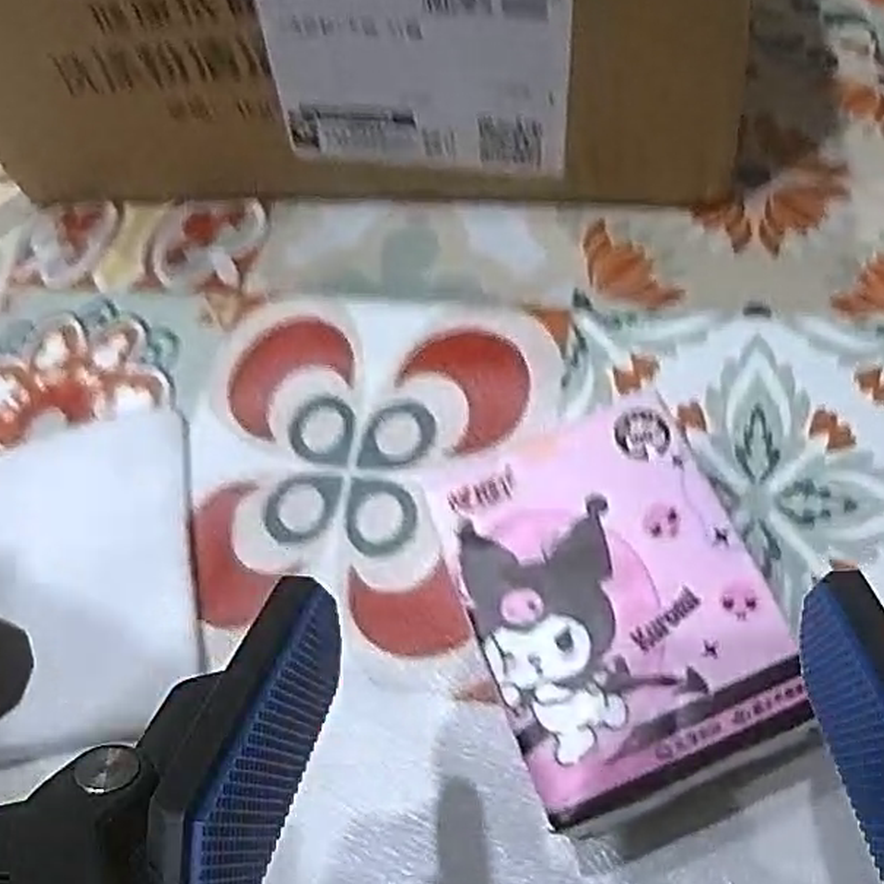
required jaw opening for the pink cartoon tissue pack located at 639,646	48 mm.
